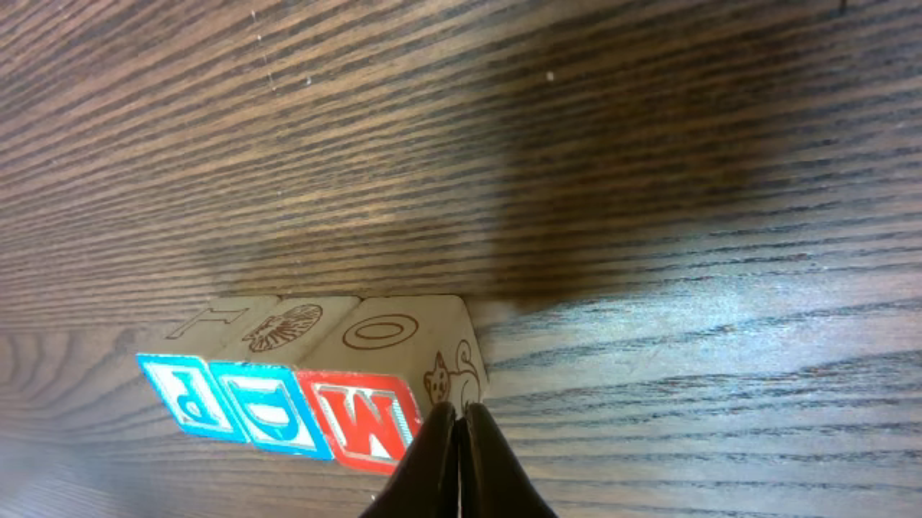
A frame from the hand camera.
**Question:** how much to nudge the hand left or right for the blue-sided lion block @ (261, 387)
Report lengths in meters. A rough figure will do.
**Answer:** left by 0.05 meters

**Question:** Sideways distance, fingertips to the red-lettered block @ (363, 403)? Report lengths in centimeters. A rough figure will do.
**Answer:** left by 2 centimeters

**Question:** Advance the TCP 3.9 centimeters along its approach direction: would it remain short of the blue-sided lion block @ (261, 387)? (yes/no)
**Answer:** no

